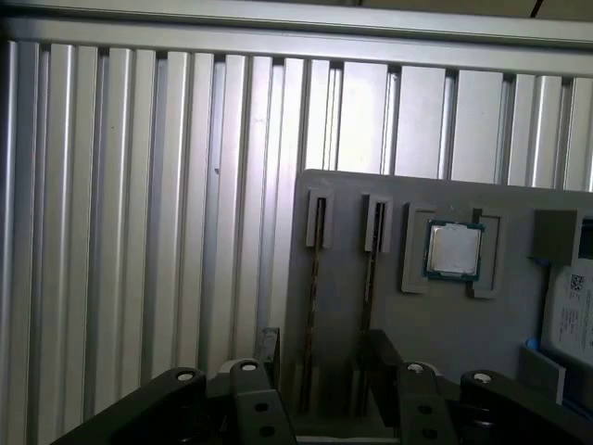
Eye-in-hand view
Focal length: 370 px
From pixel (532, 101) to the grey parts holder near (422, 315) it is 16.0 cm.
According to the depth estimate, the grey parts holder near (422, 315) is 24.2 cm from the camera.
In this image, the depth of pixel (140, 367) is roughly 25.1 cm.
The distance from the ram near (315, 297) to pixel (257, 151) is 10.4 cm.
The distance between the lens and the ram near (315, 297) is 24.1 cm.
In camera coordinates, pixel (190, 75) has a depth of 24.4 cm.
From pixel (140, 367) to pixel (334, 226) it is 16.4 cm.
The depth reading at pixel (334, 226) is 24.0 cm.
